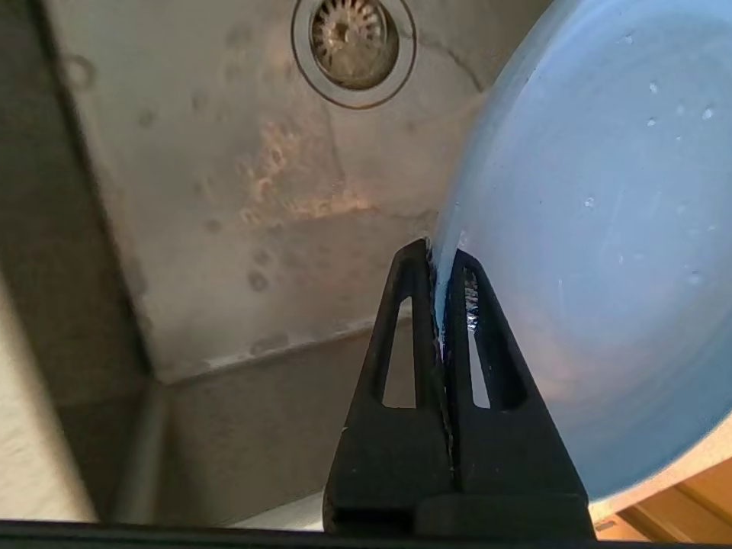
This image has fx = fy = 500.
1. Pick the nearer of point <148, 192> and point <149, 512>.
point <149, 512>
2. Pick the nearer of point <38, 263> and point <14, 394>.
point <14, 394>
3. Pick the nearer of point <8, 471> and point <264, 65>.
point <8, 471>
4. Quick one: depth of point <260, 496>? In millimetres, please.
~299 millimetres
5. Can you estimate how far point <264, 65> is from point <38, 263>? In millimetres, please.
~272 millimetres
